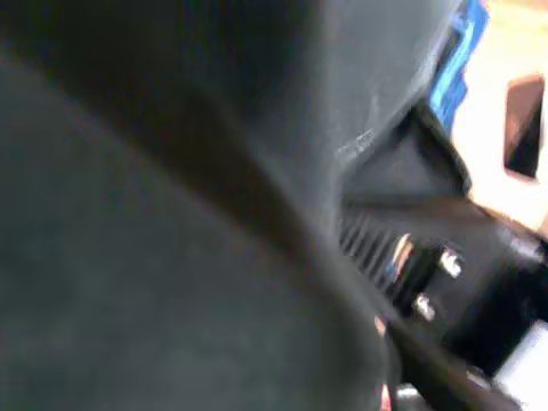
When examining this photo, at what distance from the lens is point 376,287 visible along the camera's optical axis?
0.551ft

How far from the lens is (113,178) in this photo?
59 mm

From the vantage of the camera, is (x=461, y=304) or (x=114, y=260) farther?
(x=461, y=304)

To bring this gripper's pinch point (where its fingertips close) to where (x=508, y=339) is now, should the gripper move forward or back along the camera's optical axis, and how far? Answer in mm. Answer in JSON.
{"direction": "forward", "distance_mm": 43}

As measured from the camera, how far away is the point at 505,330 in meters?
0.14

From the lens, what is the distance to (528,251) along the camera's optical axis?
0.14m

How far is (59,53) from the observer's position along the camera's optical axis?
5.7 centimetres

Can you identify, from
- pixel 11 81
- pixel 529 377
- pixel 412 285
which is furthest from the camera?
pixel 412 285

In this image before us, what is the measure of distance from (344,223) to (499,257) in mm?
58

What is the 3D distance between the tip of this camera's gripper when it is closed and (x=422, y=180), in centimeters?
16.6

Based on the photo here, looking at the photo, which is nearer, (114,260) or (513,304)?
(114,260)

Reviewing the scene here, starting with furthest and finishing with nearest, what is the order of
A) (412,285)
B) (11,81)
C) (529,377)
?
(412,285), (529,377), (11,81)

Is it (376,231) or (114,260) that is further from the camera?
(376,231)

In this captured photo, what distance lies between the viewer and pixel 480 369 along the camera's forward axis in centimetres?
14.1

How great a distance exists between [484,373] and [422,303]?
0.107 ft

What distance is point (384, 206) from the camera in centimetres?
16.1

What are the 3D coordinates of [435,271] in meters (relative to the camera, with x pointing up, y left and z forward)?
(-0.027, -0.067, 0.159)

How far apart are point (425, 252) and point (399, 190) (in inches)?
2.27

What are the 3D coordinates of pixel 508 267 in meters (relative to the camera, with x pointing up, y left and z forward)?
(-0.023, -0.085, 0.140)

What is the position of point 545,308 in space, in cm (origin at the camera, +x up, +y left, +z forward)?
(-3.6, -9.3, 13.3)

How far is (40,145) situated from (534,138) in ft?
0.63

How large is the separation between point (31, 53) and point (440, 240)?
0.464 feet

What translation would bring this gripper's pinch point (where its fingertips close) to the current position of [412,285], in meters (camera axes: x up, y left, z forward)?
(-0.002, -0.069, 0.075)

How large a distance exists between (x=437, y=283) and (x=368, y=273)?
0.03m

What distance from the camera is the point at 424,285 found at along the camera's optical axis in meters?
0.16

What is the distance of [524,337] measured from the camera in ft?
0.44

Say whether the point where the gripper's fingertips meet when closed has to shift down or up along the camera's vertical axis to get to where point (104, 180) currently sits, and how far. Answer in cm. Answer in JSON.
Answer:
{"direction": "up", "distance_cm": 3.8}
